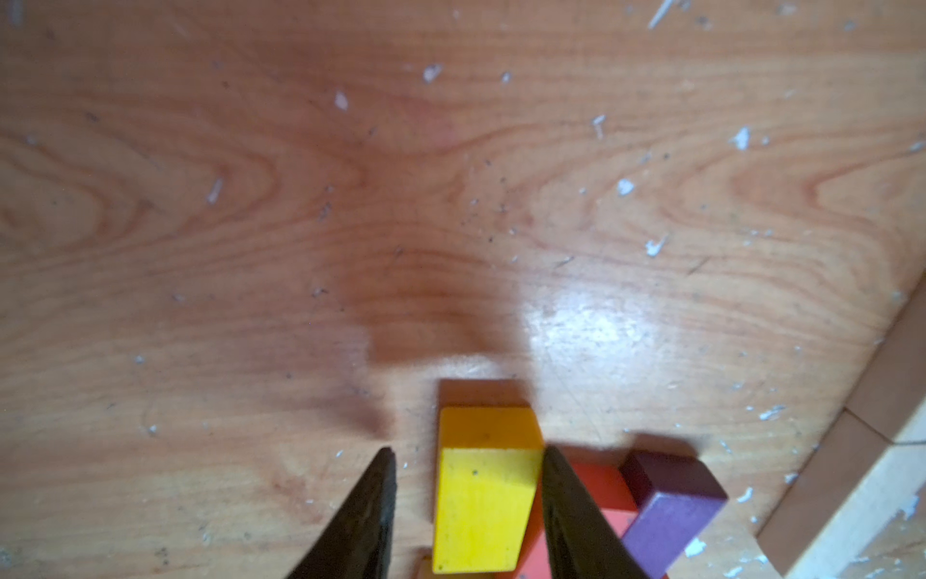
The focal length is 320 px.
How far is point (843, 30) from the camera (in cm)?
6.6
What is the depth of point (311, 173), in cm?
6.9
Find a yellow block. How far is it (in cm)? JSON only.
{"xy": [481, 510], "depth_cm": 9.7}
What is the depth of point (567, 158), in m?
0.072
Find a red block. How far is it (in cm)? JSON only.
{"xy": [600, 487], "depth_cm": 10.9}
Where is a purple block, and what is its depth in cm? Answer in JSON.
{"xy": [672, 510], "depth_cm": 10.6}
